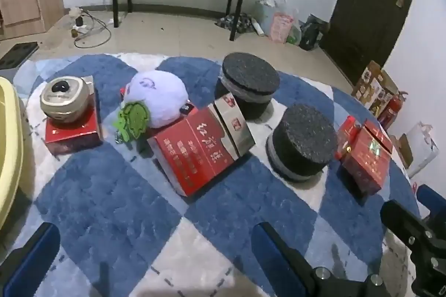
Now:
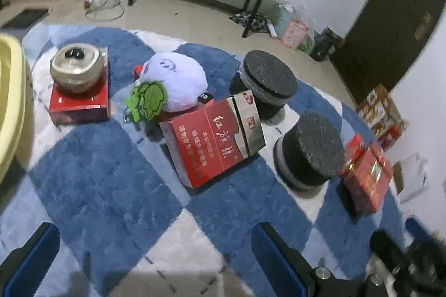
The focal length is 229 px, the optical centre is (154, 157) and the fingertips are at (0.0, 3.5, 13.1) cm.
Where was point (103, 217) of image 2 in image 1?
[107, 235]
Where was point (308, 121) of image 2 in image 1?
[294, 113]
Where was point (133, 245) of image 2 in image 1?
[138, 257]
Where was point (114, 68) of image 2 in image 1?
[101, 94]
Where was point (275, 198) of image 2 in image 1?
[274, 194]
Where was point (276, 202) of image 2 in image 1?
[275, 197]
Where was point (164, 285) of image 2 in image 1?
[172, 292]
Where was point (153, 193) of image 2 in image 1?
[151, 206]
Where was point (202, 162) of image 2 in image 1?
[192, 170]
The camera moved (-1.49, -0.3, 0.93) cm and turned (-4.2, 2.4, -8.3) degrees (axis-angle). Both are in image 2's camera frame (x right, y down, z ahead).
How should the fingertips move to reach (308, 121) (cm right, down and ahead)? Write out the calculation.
Match in image 1: (294, 113)
Lens distortion: too large to triangulate
Depth by eye ≈ 18.1 cm
Right of the camera ≈ 14.7 cm
Down from the camera ≈ -3.5 cm
Offset = (right, down, depth) − fingertips = (14.7, -3.5, 18.1) − (0.0, 3.5, 13.1) = (14.7, -7.0, 5.0) cm
Would the fingertips close on that exact spot? no
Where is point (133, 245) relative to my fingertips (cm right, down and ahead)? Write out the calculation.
Match in image 1: (138, 257)
Lens distortion: small
Without the rotation = (138, 257) rotated by (4.2, -2.4, 8.3) degrees = (116, 234)
Parallax in x = 116 − 133 = -17 px
Pixels from centre = 116 − 154 = -38 px
Depth = (focal length × move right − pixels from centre × move ahead) ÷ parallax = (229 × (-1.49) − (-38) × 0.93) ÷ (-17) = (-341.21 − (-35.34)) ÷ (-17) = -305.87 ÷ (-17) = 18.0 cm
Right of the camera ≈ -1.8 cm
Down from the camera ≈ 7.3 cm
Offset = (right, down, depth) − fingertips = (-1.8, 7.3, 18.0) − (0.0, 3.5, 13.1) = (-1.8, 3.8, 4.9) cm
Would the fingertips close on that exact spot? no
